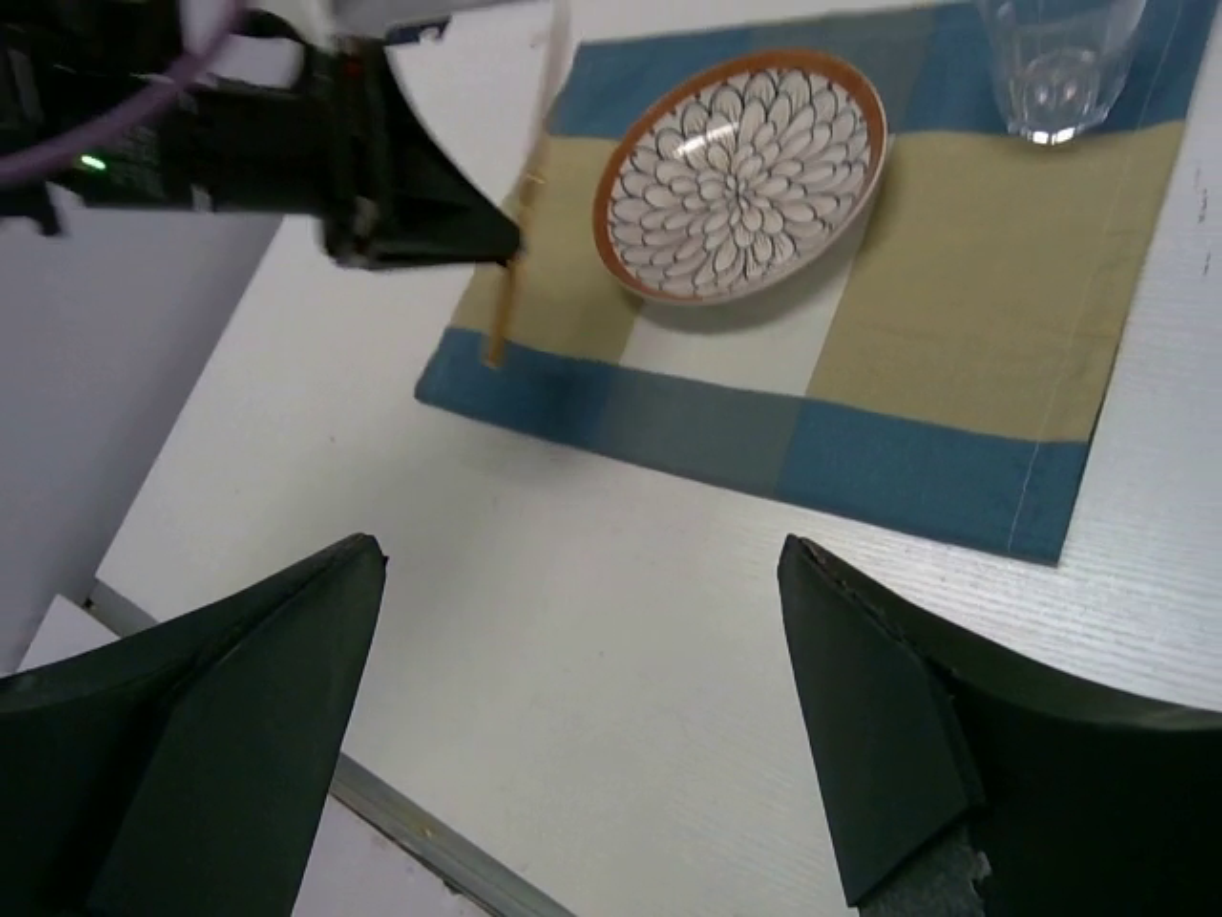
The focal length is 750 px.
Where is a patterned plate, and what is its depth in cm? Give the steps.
Location: (739, 176)
Edge pixels: (602, 259), (877, 94)
Span in the image = sqrt((877 - 602)^2 + (259 - 94)^2) = 321 px
Actual span: about 20.7 cm
Depth = focal length * actual span / span in the image = 750 * 20.7 / 321 = 48.4 cm
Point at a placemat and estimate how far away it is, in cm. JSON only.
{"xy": [913, 386], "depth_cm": 42.1}
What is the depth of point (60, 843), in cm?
6.4
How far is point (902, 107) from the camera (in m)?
0.498
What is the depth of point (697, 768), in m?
0.405
